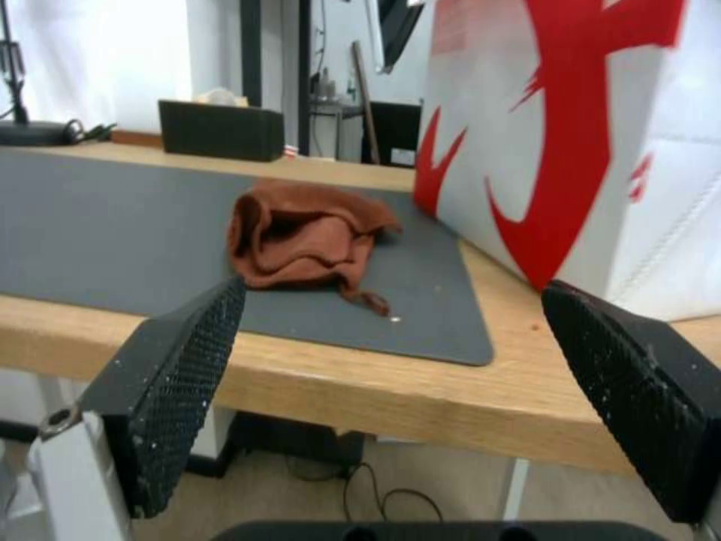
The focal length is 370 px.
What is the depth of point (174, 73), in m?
0.882
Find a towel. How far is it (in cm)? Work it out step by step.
Position in the image: (300, 241)
Opposite edges: (230, 225), (371, 253)
Apparent size = sqrt((371 - 230)**2 + (253 - 225)**2) = 144 px
True size ~ 12.1 cm
Distance = focal length * true size / apparent size = 370 * 12.1 / 144 = 31.1 cm
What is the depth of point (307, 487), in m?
1.152
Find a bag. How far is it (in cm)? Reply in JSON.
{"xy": [571, 151], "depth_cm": 29.0}
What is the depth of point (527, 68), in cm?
32.1
